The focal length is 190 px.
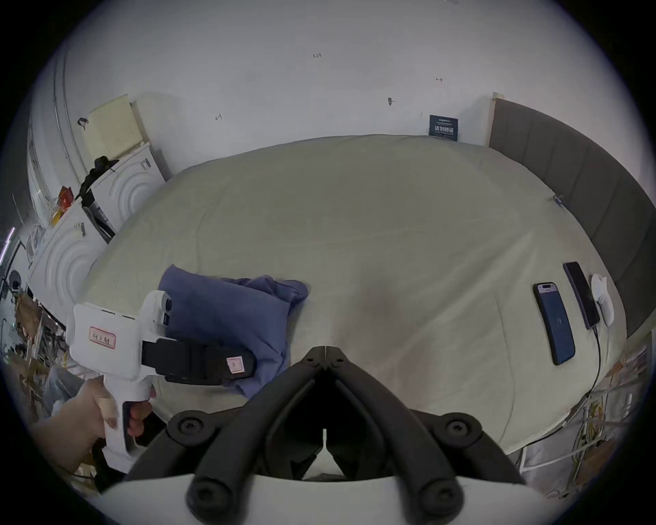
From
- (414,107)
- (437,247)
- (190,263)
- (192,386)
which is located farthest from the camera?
(414,107)

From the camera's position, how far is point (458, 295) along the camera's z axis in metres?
0.233

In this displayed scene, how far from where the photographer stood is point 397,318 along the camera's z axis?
0.229 meters

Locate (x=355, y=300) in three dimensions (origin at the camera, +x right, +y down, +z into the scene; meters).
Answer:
(0.037, 0.050, 0.255)

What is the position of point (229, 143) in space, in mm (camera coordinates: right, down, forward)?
(-618, -749, 969)

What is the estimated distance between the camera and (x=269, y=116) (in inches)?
33.26

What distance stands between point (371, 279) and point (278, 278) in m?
0.139

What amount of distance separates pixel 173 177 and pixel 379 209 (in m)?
1.428

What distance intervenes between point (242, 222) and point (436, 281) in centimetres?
40.3

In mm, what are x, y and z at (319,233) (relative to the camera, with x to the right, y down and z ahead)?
(-16, -52, 347)

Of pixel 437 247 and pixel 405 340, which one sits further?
pixel 437 247

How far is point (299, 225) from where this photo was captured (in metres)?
0.371

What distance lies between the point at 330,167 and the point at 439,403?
23.75 inches

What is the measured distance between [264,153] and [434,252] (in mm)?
884

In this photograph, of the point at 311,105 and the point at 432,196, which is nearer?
the point at 432,196

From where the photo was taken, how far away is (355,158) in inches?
22.98

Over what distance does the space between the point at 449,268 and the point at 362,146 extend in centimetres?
62.2

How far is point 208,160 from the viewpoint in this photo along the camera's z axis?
3.442ft

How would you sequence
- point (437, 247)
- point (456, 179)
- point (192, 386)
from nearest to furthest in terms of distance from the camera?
point (192, 386)
point (437, 247)
point (456, 179)

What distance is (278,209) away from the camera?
1.380 feet

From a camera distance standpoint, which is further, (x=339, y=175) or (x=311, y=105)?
(x=311, y=105)

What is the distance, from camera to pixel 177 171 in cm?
110.1

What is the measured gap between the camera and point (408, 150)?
2.002 ft
